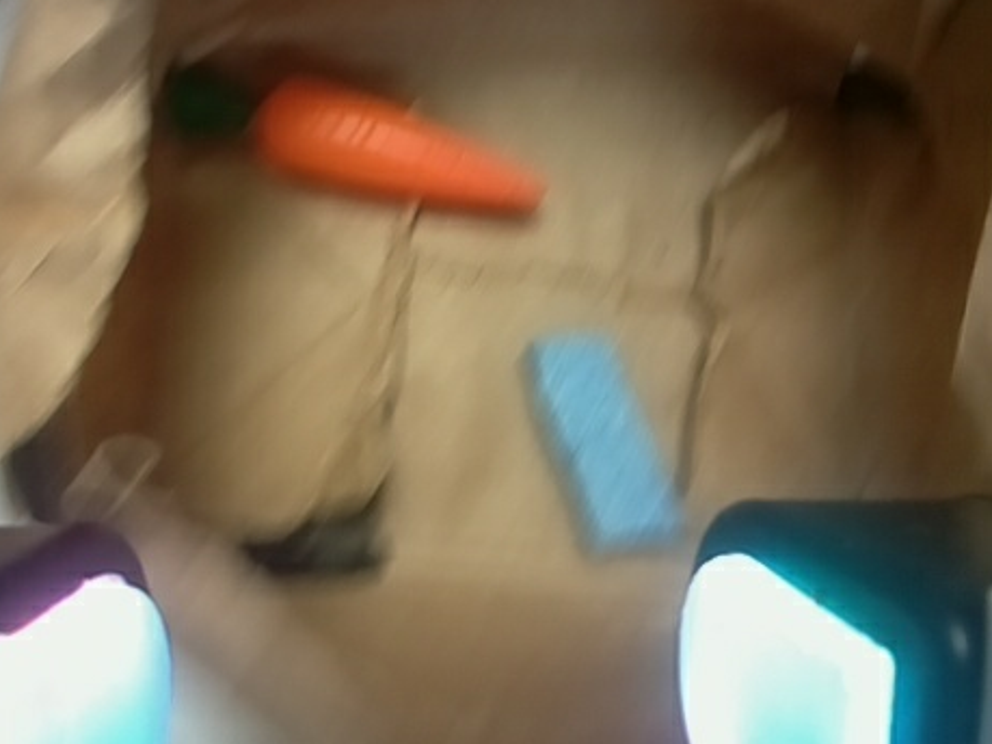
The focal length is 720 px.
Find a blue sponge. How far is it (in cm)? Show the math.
Location: (591, 414)
Endpoints: (564, 335), (642, 548)
Span in pixels = √((642 − 564)² + (548 − 335)²) = 227 px
True span ≈ 7.1 cm
Distance from the camera = focal length × true span / span in pixels = 720 × 7.1 / 227 = 22.5 cm
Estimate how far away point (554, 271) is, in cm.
24.8
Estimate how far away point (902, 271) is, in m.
0.226
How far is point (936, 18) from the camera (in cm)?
15.5
